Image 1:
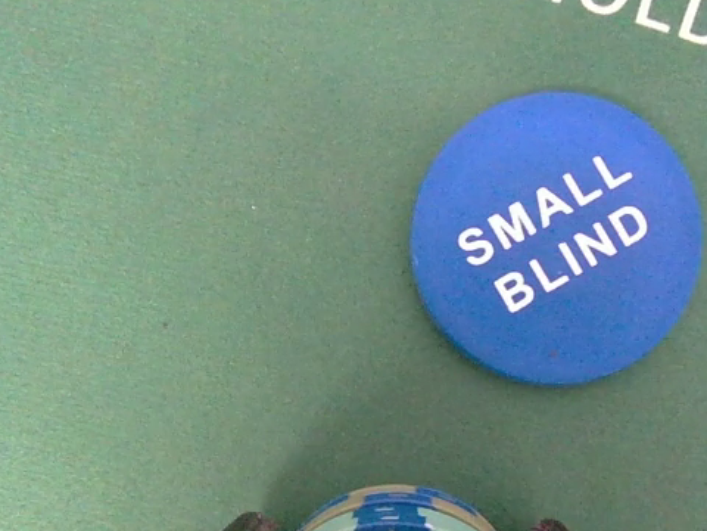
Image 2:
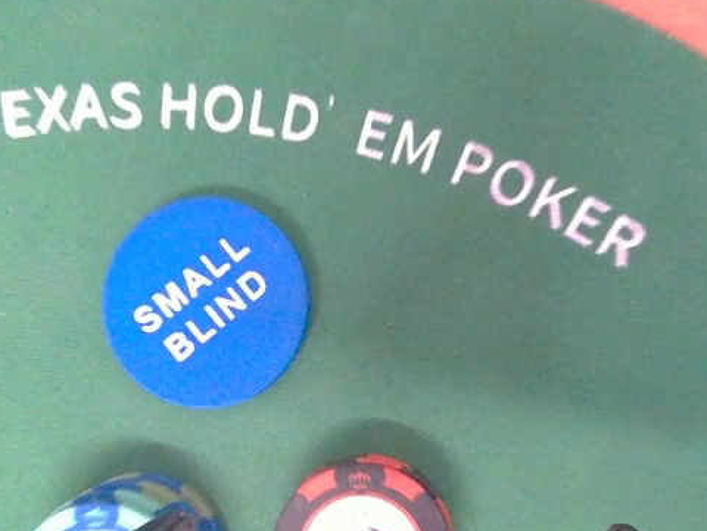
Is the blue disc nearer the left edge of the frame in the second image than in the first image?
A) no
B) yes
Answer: B) yes
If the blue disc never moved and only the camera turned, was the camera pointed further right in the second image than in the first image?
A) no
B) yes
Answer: B) yes
